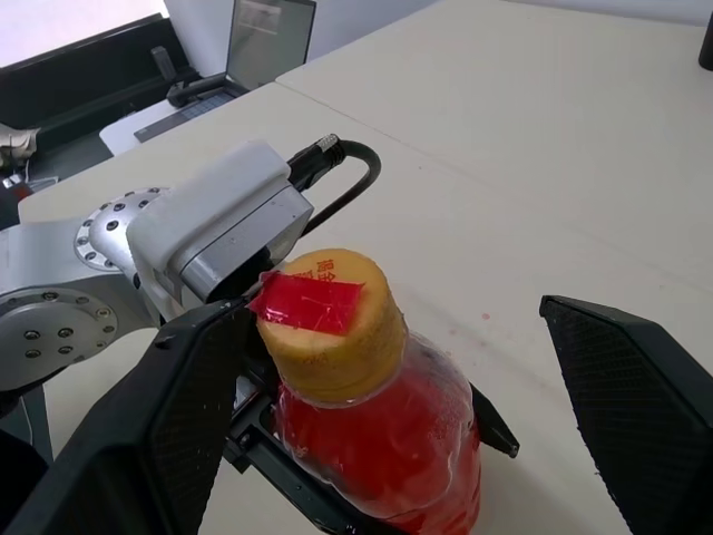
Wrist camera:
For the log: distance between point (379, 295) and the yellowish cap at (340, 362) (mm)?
About 16 millimeters
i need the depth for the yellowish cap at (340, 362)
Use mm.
About 90 millimeters
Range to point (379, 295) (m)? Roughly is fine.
About 0.09 meters
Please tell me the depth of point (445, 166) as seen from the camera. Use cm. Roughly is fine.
About 42 centimeters
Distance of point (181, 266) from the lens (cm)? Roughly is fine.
About 12 centimeters
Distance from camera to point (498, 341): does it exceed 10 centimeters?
Yes
